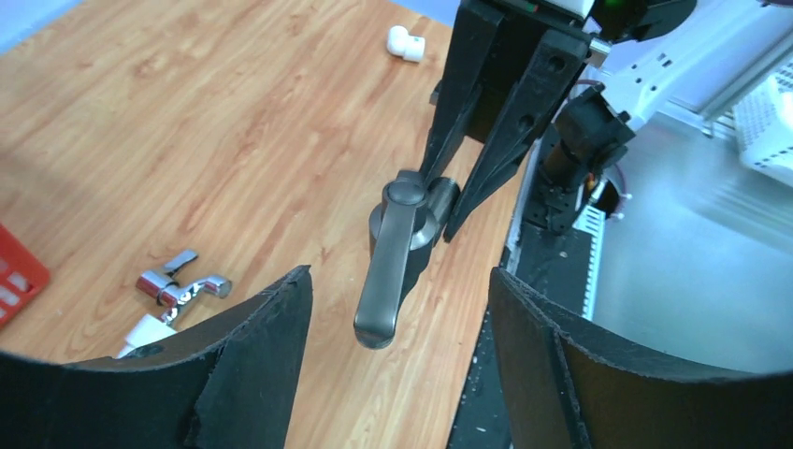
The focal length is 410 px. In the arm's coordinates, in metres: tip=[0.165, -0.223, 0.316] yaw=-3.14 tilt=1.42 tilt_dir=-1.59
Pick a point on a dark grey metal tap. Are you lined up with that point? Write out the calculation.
Dark grey metal tap: pixel (409, 217)
Where the gripper would land if lowered vertically: (400, 275)
Error right in the image ≈ 0.002 m
Error up in the image ≈ 0.022 m
Image right, in the arm's axes = (cos(yaw), sin(yaw)) = (cos(-3.14), sin(-3.14)) = (-1.000, -0.002)
Image up, in the arm's axes = (-sin(yaw), cos(yaw)) = (0.002, -1.000)
Move = error right × image right + error up × image up = 0.002 × (-1.000, -0.002) + 0.022 × (0.002, -1.000) = (-0.002, -0.022) m
Goal = tip + move = (0.165, -0.223) + (-0.002, -0.022) = (0.163, -0.245) m
Distance to move = √((-0.002)² + (-0.022)²) = 0.022 m
Lined up (within 0.02 m)? 0.022 ≥ 0.02, so no
